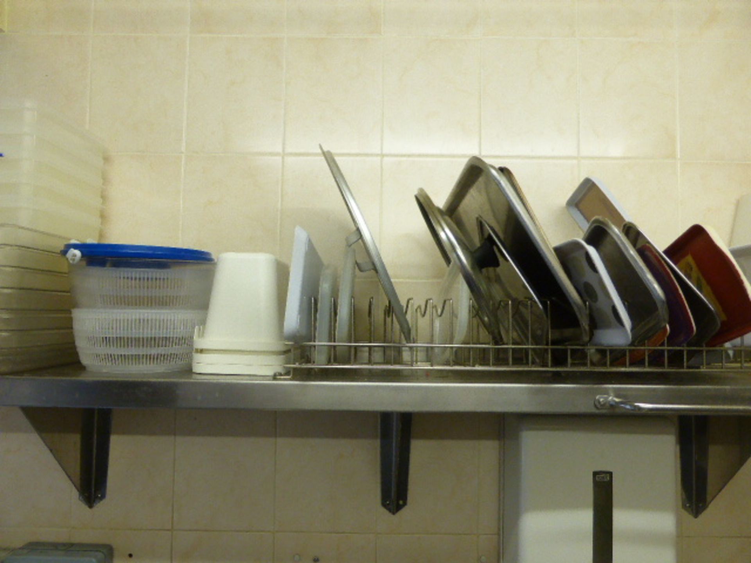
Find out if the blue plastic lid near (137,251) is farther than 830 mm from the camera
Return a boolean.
True

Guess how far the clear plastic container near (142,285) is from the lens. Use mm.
1355 mm

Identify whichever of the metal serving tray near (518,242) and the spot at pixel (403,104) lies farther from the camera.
The spot at pixel (403,104)

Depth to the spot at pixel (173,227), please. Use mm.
1657 mm

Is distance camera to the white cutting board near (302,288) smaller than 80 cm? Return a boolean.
False

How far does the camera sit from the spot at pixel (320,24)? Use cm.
168.2 cm

